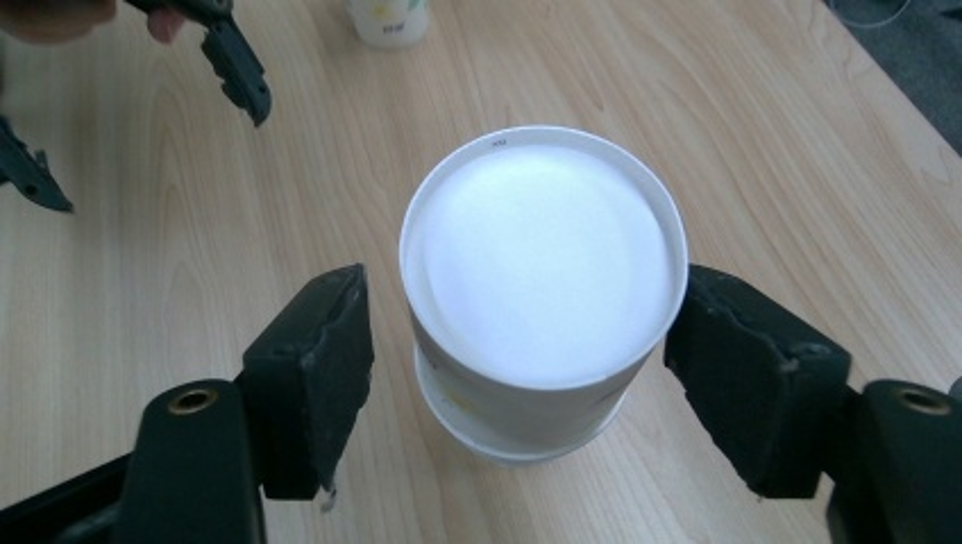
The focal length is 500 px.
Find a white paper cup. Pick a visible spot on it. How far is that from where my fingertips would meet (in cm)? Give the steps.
Where the fingertips would meet: pixel (519, 300), depth ≈ 11.2 cm
White paper cup: pixel (545, 250), depth ≈ 10.2 cm
Ahead = object depth - fingertip depth = 10.2 - 11.2 = -1.0 cm
Right of the fingertips ≈ 0.5 cm
Down from the fingertips ≈ -1.1 cm
Distance = √(ahead² + right² + down²) = √((-1.0)² + 0.5² + (-1.1)²) = 1.6 cm
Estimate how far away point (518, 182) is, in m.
0.105
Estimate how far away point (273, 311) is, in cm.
28.2
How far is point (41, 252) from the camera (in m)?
0.304
